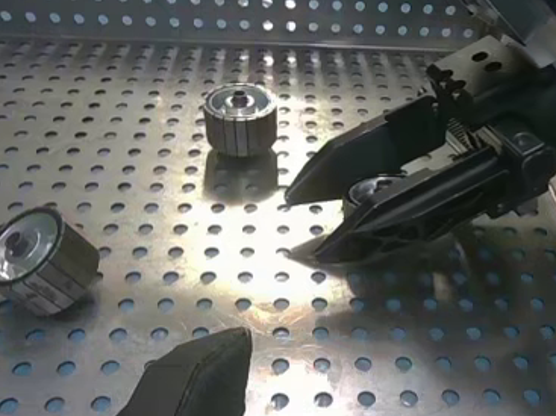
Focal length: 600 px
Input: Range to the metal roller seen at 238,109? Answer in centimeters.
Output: 28.4 cm.
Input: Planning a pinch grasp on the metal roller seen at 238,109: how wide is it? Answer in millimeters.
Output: 34 mm.
